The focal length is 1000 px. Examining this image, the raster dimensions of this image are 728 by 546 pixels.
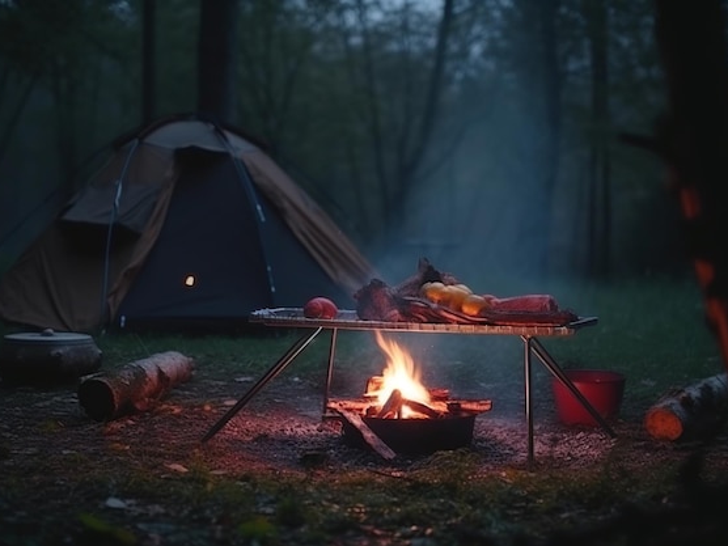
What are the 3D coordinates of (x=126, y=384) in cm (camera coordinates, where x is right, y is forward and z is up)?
(-151, 636, -71)

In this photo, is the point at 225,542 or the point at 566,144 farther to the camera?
the point at 566,144

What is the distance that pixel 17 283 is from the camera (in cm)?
1063

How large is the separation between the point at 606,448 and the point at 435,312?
1379 mm

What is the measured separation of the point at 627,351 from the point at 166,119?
5.56 metres

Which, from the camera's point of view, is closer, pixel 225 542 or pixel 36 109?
pixel 225 542

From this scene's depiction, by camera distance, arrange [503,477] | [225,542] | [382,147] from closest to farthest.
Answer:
1. [225,542]
2. [503,477]
3. [382,147]

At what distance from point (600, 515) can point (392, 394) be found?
1.77 meters

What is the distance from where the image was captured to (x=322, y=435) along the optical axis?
6.13 meters

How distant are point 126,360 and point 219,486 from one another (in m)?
4.20

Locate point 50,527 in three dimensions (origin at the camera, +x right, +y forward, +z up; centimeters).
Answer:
(-120, 383, -97)

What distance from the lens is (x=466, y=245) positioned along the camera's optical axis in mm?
30664

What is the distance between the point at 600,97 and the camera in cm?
2127

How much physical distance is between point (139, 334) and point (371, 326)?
537 centimetres

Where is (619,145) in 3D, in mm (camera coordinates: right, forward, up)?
(5473, 21317, 2715)

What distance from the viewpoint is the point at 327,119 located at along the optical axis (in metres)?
25.0

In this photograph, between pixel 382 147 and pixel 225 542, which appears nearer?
pixel 225 542

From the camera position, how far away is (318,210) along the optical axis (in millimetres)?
11692

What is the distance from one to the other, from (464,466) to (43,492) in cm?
195

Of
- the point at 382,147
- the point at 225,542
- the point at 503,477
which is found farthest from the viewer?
the point at 382,147

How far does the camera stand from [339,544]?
3.83 m

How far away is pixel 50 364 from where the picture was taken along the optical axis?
24.0ft

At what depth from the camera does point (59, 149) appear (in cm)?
2602
